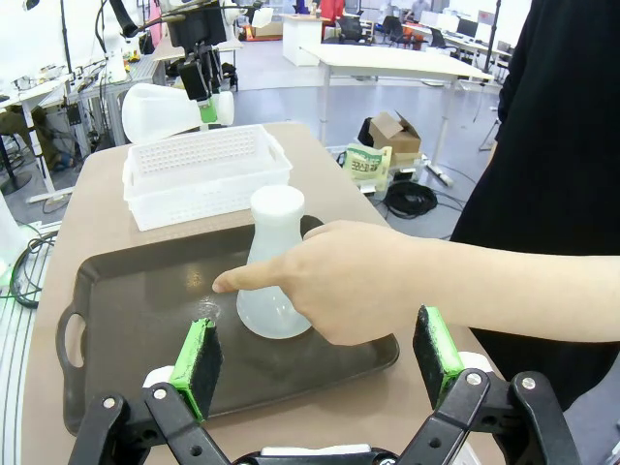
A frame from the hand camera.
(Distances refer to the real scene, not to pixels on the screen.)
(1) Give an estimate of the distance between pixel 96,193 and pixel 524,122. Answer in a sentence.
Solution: A straight line from pixel 96,193 to pixel 524,122 would be 0.767 metres long.
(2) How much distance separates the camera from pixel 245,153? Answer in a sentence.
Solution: Pixel 245,153 sits 0.739 metres from the camera.
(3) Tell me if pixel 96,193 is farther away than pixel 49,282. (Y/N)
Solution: Y
